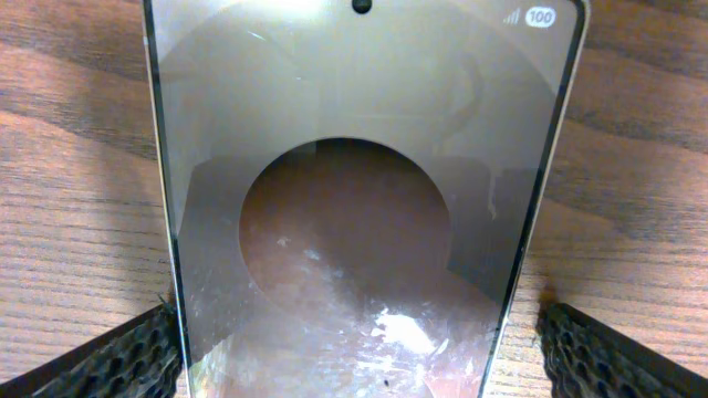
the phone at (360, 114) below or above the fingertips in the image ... Above.
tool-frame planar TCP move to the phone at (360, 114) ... Right 0.2 centimeters; up 5.6 centimeters.
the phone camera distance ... 7.2 centimeters.
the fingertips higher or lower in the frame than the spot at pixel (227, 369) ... Higher.
